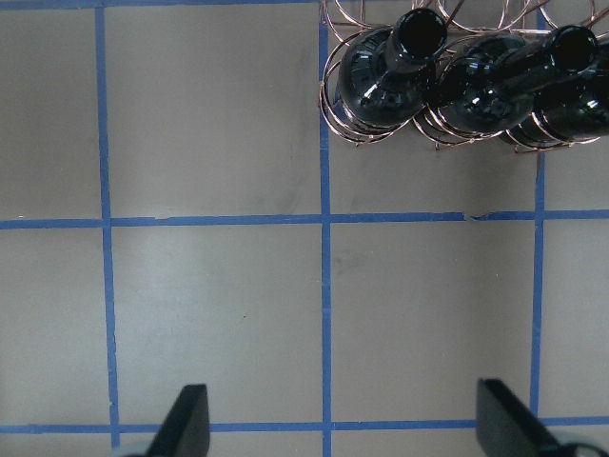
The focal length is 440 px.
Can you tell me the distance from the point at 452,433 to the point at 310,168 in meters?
0.342

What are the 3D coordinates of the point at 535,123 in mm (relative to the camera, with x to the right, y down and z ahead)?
(194, -88, 378)

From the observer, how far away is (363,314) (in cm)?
49.3

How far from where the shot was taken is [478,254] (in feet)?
1.601

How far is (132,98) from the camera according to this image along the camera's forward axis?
47.8 centimetres

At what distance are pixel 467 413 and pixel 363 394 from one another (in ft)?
0.400

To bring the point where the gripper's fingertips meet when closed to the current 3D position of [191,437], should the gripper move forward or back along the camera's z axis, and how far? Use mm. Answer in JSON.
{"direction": "back", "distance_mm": 36}

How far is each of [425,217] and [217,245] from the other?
23.3 cm

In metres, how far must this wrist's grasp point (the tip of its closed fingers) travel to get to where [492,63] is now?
0.254

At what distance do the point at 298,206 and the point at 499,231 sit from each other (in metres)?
0.224

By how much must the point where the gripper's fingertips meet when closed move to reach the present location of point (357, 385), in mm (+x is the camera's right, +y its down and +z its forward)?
(43, 121, 339)

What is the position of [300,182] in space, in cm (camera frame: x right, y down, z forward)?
(-1.1, -4.8, 48.3)

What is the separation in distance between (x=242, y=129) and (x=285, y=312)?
20.8 centimetres

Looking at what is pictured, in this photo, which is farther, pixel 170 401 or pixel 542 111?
pixel 170 401

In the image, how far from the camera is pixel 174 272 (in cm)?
49.1

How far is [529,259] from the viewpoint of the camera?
0.488 meters

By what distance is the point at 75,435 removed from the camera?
0.505 metres

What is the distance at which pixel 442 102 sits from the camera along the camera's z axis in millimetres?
345

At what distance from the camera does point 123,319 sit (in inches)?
19.49

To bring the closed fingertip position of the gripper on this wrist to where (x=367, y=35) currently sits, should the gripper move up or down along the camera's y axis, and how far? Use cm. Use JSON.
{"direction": "up", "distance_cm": 19.4}

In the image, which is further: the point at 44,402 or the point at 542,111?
the point at 44,402

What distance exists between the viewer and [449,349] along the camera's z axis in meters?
0.496

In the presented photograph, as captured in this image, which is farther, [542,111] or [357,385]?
[357,385]

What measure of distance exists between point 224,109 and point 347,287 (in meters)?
0.237

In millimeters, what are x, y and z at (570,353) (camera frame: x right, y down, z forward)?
(294, 145, 495)
